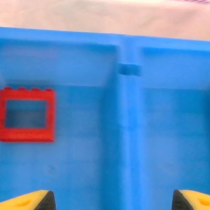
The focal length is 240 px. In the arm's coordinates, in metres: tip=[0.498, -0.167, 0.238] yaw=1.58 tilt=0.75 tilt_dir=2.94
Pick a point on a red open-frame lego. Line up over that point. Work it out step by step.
Red open-frame lego: pixel (25, 114)
Going straight down, the gripper lands at: (79, 188)
Error right in the image: about -0.070 m
Error up in the image: about 0.090 m
Image right, in the arm's axes = (cos(yaw), sin(yaw)) = (cos(1.58), sin(1.58)) = (-0.009, 1.000)
Image up, in the arm's axes = (-sin(yaw), cos(yaw)) = (-1.000, -0.009)
Move = error right * image right + error up * image up = -0.070 * (-0.009, 1.000) + 0.090 * (-1.000, -0.009) = (-0.089, -0.071) m
New position = tip + move = (0.498, -0.167) + (-0.089, -0.071) = (0.409, -0.238) m
Distance to move = sqrt((-0.089)^2 + (-0.071)^2) = 0.114 m
Lined up already (within 0.02 m)? 0.114 >= 0.02, so no
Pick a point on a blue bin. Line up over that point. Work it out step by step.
Blue bin: pixel (127, 116)
Going straight down, the gripper lands at: (79, 188)
Error right in the image: about 0.035 m
Error up in the image: about 0.064 m
Image right, in the arm's axes = (cos(yaw), sin(yaw)) = (cos(1.58), sin(1.58)) = (-0.009, 1.000)
Image up, in the arm's axes = (-sin(yaw), cos(yaw)) = (-1.000, -0.009)
Move = error right * image right + error up * image up = 0.035 * (-0.009, 1.000) + 0.064 * (-1.000, -0.009) = (-0.064, 0.034) m
New position = tip + move = (0.498, -0.167) + (-0.064, 0.034) = (0.434, -0.133) m
Distance to move = sqrt((-0.064)^2 + 0.034^2) = 0.072 m
Lined up already (within 0.02 m)? 0.072 >= 0.02, so no
